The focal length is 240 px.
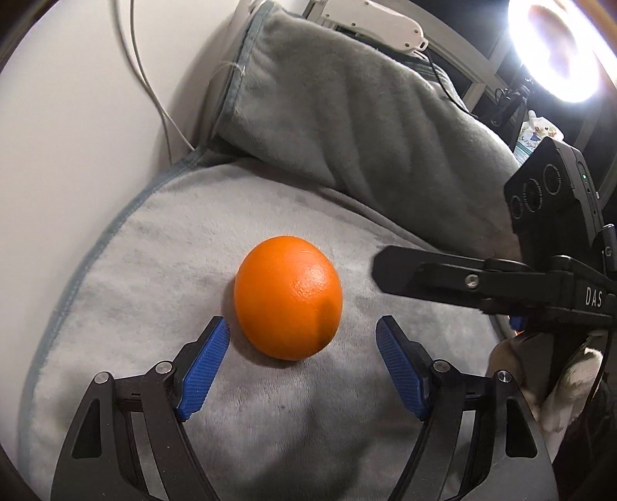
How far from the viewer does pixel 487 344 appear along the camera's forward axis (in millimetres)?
232

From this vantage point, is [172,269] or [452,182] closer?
[172,269]

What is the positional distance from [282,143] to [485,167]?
0.251 metres

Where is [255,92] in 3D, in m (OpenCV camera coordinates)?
(-0.047, -0.156, 0.183)

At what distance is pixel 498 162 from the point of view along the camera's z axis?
0.210m

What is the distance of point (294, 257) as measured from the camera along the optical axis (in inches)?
4.85

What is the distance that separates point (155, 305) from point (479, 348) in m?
0.338

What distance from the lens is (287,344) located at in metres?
0.112

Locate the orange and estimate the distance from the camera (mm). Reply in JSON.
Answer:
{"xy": [288, 298], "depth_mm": 111}

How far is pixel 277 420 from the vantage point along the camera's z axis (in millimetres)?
109

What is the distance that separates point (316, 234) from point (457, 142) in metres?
0.199

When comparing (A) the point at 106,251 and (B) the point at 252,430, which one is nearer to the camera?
(B) the point at 252,430

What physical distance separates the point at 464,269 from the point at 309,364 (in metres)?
0.111

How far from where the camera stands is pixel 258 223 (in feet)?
0.684

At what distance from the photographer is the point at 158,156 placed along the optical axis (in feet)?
0.608

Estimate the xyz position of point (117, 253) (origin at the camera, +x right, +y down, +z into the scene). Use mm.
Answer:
(-134, -2, 132)

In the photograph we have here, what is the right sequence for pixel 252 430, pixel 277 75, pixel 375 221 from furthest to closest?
1. pixel 375 221
2. pixel 277 75
3. pixel 252 430

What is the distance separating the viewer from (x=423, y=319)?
8.44 inches
